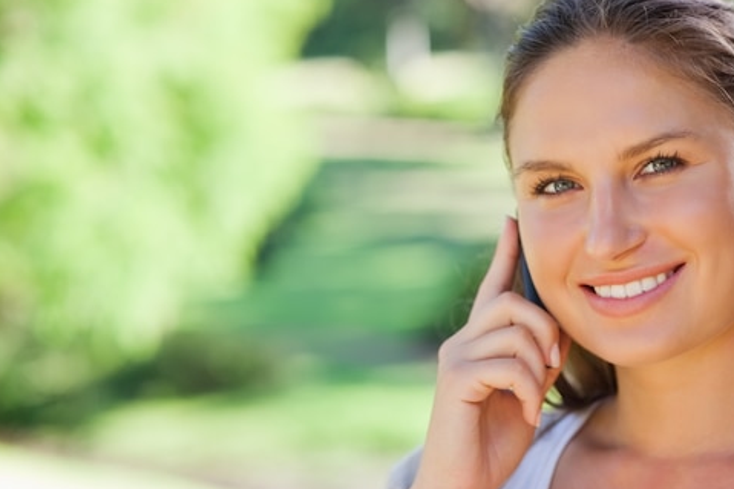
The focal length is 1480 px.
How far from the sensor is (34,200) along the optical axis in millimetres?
10402

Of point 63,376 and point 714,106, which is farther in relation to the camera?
point 63,376

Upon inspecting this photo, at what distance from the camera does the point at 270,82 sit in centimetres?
1170

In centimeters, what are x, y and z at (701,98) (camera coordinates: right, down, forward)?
(41, -18, 180)

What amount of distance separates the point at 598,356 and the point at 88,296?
29.4 feet

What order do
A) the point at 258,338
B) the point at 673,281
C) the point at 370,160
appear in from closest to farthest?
the point at 673,281
the point at 258,338
the point at 370,160

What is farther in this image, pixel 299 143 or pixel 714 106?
pixel 299 143

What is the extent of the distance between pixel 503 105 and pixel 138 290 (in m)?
9.05

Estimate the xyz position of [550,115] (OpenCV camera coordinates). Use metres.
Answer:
(0.23, -0.16, 1.84)

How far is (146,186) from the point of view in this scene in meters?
10.7

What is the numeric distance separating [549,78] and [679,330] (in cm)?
36

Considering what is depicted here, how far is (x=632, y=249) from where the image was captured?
1756 mm

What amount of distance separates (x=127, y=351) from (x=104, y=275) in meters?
2.22

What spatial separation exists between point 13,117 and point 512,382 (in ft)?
29.0

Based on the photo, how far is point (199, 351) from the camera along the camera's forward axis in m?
14.1

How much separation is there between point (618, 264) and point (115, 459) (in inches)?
395

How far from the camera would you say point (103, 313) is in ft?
35.9

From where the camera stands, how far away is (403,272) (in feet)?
73.1

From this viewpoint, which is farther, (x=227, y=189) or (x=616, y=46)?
(x=227, y=189)

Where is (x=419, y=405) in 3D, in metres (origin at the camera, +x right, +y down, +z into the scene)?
(0.45, 1.39, 12.77)

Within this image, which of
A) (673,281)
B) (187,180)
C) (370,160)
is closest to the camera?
(673,281)

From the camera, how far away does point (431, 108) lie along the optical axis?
3792 centimetres

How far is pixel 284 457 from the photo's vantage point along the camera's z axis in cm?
1134
